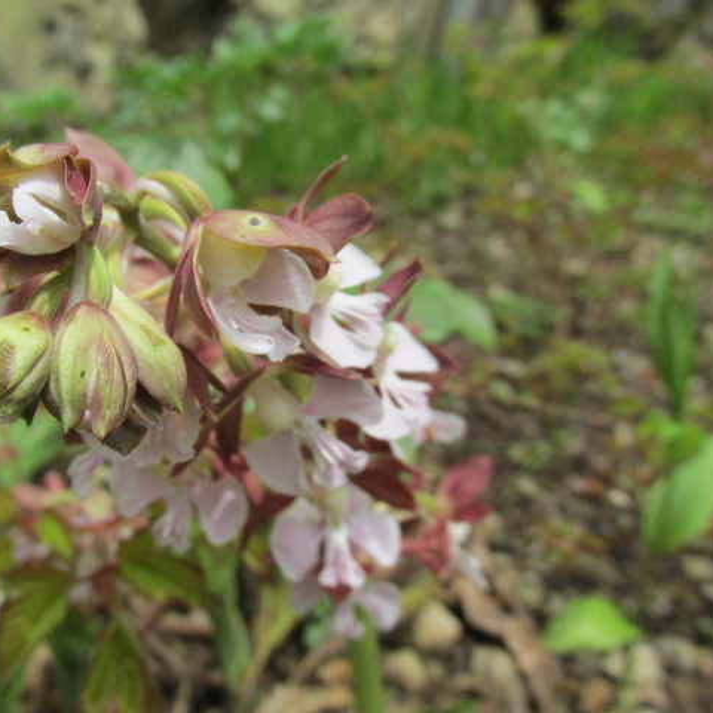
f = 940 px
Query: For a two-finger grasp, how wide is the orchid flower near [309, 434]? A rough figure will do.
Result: ~0.02 m
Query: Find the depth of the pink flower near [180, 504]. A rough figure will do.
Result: ~0.15 m
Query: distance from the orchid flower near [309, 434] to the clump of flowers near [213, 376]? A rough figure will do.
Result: ~0.02 m
